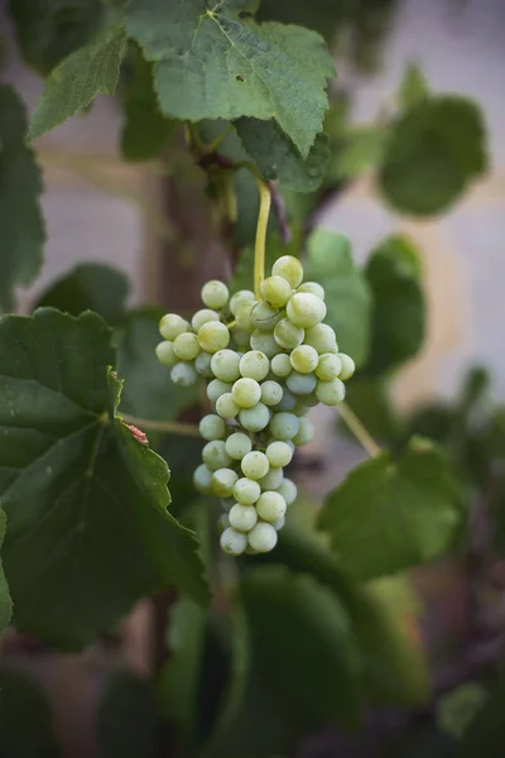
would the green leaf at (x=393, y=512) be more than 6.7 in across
no
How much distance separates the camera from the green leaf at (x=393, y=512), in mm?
528 mm
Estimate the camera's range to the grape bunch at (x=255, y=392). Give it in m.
0.406 m
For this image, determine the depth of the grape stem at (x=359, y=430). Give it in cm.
56.0 cm
